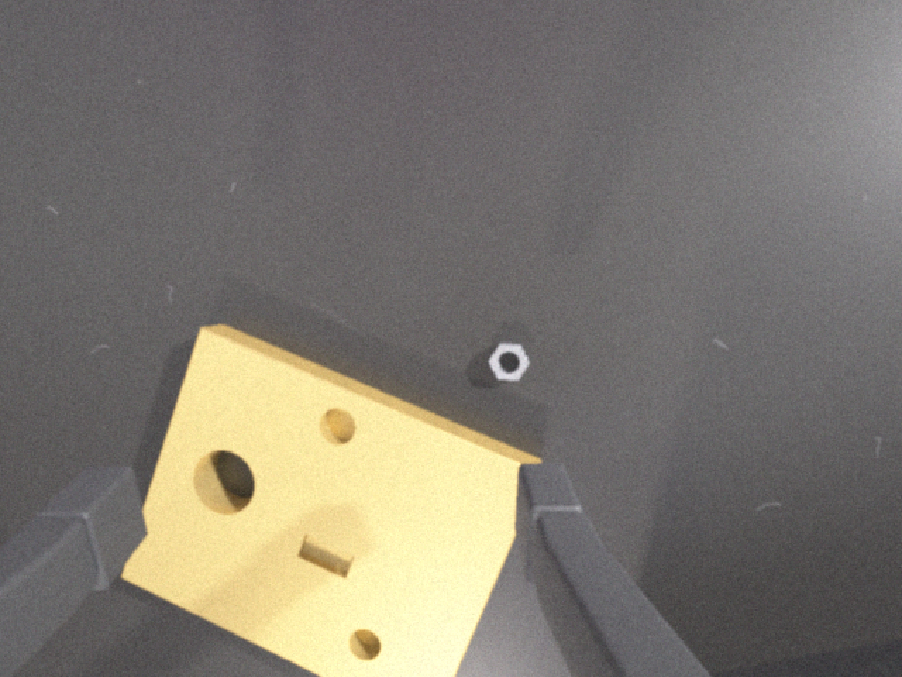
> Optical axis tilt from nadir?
10 deg
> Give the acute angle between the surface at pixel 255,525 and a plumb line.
90 deg
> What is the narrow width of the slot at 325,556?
0.8 centimetres
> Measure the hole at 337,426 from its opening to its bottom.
0.6 centimetres
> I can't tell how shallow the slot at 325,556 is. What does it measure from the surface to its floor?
0.3 centimetres
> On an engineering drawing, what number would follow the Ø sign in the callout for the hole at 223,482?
2.0 centimetres
